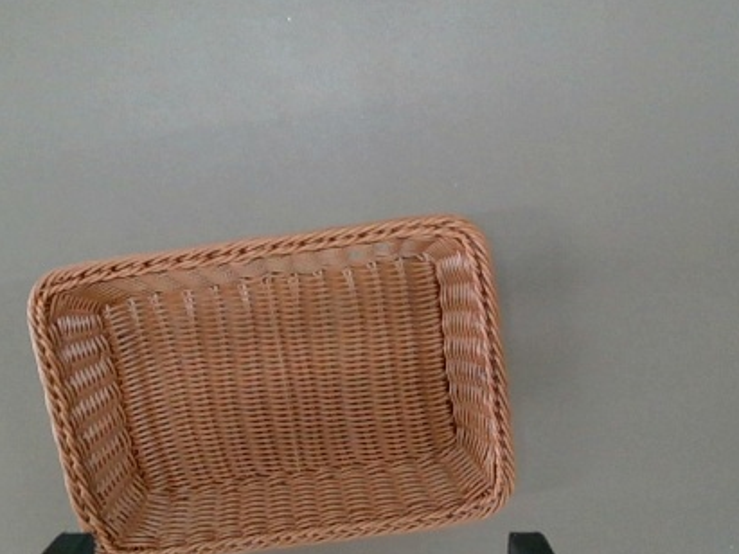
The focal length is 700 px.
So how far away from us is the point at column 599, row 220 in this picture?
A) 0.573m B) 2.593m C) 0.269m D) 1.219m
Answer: A
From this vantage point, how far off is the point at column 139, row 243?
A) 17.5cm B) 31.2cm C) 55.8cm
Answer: C
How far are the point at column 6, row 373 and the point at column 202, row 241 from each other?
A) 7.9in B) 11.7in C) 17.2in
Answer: A
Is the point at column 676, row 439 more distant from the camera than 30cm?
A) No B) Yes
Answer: B
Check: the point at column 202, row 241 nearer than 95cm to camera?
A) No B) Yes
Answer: B
